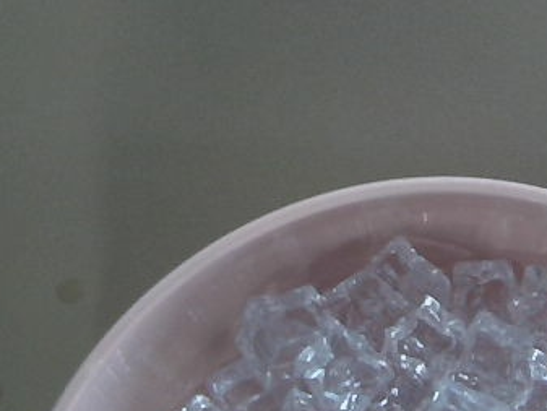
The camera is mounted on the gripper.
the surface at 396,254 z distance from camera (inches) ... 8.9
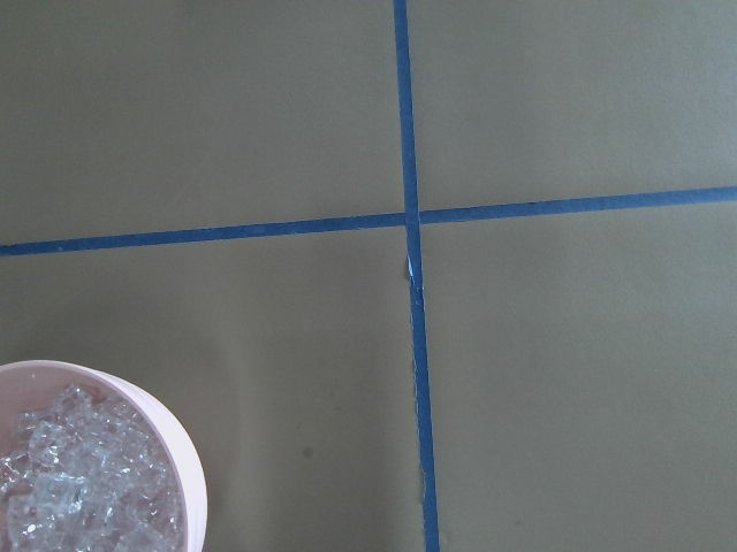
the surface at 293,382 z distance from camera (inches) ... 15.8
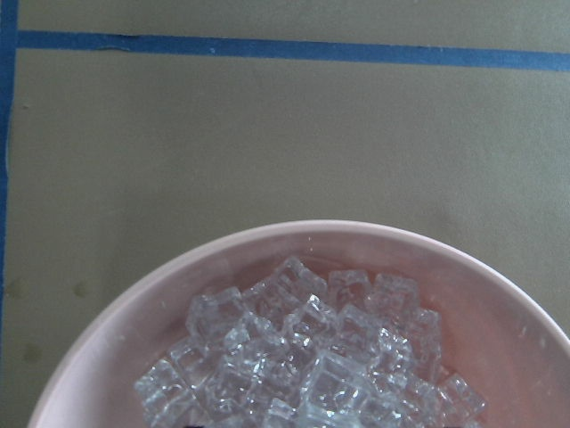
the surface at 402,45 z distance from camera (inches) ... 9.1
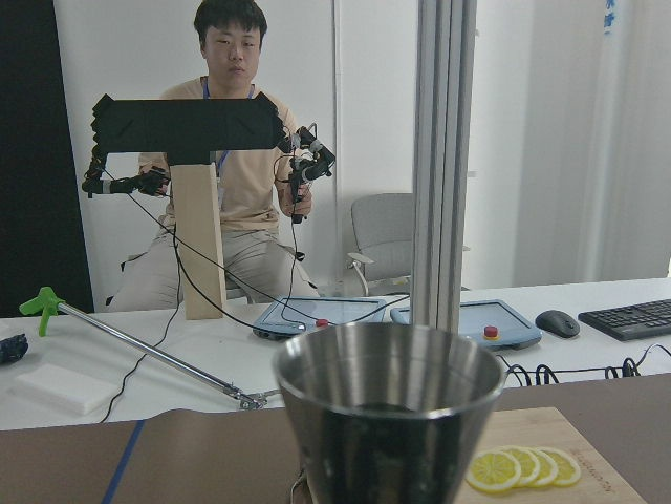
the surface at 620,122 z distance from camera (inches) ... 92.7
